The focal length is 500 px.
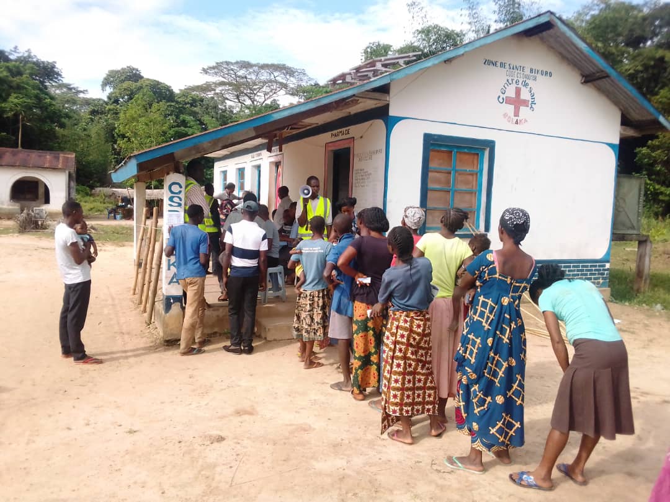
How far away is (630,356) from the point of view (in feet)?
20.7

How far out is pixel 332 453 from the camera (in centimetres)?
354

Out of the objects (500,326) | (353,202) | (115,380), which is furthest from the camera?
(353,202)

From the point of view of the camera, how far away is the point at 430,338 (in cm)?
371

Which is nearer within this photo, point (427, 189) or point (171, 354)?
point (171, 354)

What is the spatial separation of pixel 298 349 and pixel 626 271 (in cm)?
1036

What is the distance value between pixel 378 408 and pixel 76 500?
235 cm

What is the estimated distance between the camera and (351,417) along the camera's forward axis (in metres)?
4.16

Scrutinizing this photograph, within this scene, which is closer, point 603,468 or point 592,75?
point 603,468

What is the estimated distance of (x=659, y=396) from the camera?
4.98m

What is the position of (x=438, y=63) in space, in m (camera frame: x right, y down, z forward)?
(1.51, -2.73, 7.27)

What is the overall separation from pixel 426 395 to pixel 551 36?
6.63 meters

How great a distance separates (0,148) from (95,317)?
854 inches

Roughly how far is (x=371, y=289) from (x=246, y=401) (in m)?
1.51

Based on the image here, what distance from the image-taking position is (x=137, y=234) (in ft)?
31.1

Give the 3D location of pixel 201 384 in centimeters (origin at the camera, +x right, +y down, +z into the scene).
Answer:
(-128, 128, 478)

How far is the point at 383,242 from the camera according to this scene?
13.6 ft

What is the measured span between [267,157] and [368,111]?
445cm

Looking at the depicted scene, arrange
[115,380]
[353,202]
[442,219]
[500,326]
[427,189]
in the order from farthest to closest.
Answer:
[427,189] > [353,202] > [115,380] > [442,219] > [500,326]

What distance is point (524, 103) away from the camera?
805 cm

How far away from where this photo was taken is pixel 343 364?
4711mm

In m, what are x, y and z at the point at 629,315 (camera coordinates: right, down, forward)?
(4.95, 1.09, 8.39)

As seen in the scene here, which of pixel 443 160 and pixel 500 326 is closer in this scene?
pixel 500 326
